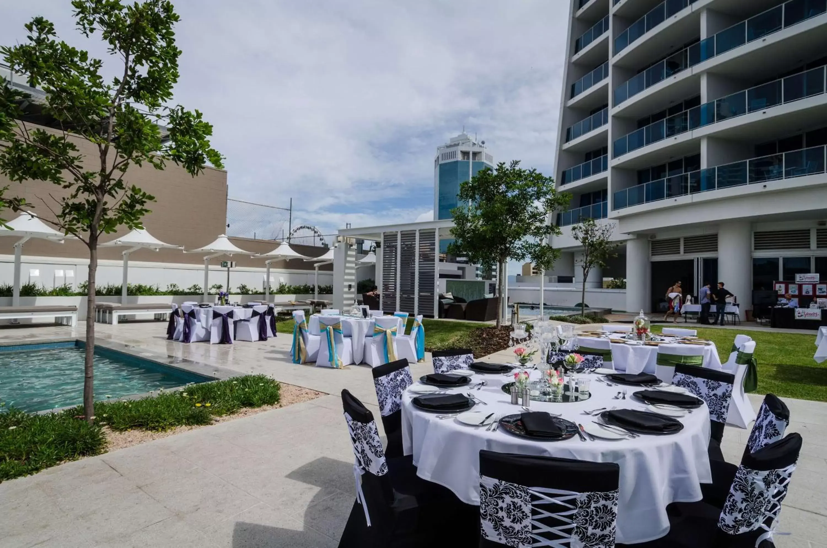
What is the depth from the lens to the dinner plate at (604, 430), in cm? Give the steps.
Edges: (579, 424), (626, 438)
Actual size across the line of sight: about 22.6 cm
Apparent size = sqrt((626 - 579)^2 + (438 - 424)^2) = 49 px
Focal length: about 430 px
Distance = focal length * actual size / apparent size = 430 * 22.6 / 49 = 198.3 cm
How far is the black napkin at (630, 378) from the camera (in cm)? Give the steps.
Edges: (608, 378), (659, 379)
Actual size across the line of sight: about 37.1 cm
Apparent size = sqrt((659 - 608)^2 + (379 - 378)^2) = 51 px
Distance = focal length * actual size / apparent size = 430 * 37.1 / 51 = 312.8 cm
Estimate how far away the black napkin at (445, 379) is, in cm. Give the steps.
Edges: (420, 379), (470, 379)
Actual size across the line of sight: about 34.5 cm
Apparent size = 470 - 420 = 50 px
Distance = focal length * actual size / apparent size = 430 * 34.5 / 50 = 296.7 cm
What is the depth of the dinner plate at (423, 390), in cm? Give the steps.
Edges: (406, 390), (445, 390)
Actual size across the line of sight: about 26.1 cm
Apparent size = 445 - 406 = 39 px
Distance = focal length * actual size / apparent size = 430 * 26.1 / 39 = 287.8 cm
